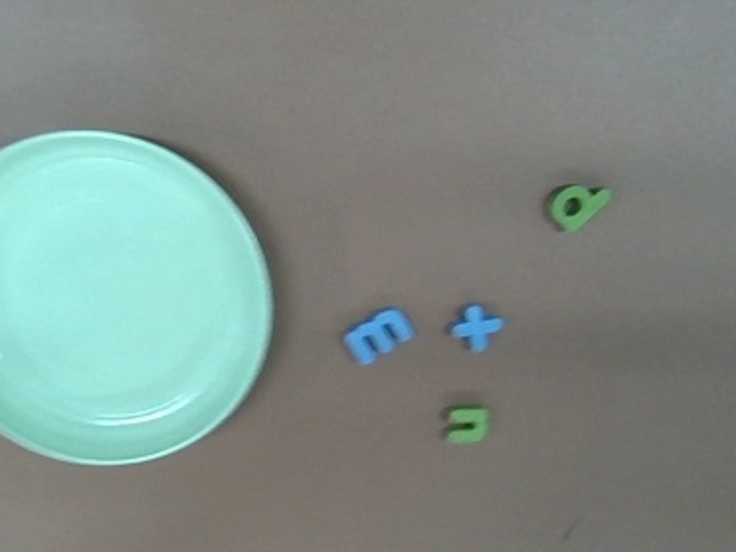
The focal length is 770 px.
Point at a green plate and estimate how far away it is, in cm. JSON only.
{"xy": [93, 289], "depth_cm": 45.9}
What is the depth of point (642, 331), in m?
0.483
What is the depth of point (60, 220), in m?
0.446
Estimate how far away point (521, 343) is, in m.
0.483
